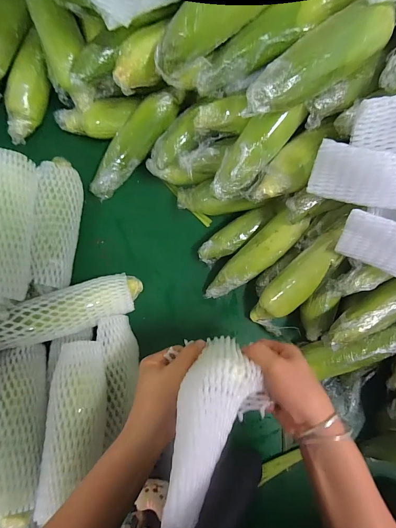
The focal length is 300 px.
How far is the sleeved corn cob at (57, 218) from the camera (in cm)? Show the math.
Edges: (62, 157), (53, 290)
Real size ≈ 20.9 cm
Size in pixels = √((62 − 53)² + (290 − 157)²) = 133 px
Distance = focal length × real size ÷ size in pixels = 300 × 20.9 ÷ 133 = 47.1 cm
